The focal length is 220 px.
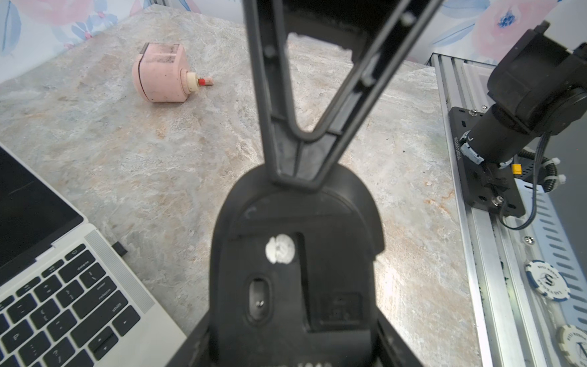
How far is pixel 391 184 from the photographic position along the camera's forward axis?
0.305 m

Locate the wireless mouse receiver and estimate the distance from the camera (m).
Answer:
[119, 248], 0.226 m

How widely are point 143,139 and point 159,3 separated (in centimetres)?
52.6

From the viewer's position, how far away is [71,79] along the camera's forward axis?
0.389 m

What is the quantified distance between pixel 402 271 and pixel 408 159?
164mm

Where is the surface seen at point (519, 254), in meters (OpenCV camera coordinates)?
(0.263, 0.077, 0.256)

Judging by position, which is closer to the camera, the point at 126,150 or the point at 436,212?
the point at 436,212

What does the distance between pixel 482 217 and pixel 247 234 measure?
332 mm

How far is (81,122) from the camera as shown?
1.091 ft

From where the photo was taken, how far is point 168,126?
1.114ft

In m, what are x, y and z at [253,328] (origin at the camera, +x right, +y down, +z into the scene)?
(-0.012, 0.042, 0.069)

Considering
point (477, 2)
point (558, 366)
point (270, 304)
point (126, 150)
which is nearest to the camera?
point (270, 304)

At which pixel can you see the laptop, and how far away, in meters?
(67, 294), 0.199 meters

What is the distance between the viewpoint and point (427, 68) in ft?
1.609

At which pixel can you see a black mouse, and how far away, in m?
(292, 276), 0.072 m

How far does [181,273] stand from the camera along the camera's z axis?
8.71 inches

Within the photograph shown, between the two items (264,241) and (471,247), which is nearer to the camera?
(264,241)

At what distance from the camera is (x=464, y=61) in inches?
20.37

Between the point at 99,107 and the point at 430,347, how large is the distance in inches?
20.46

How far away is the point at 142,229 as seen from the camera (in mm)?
245
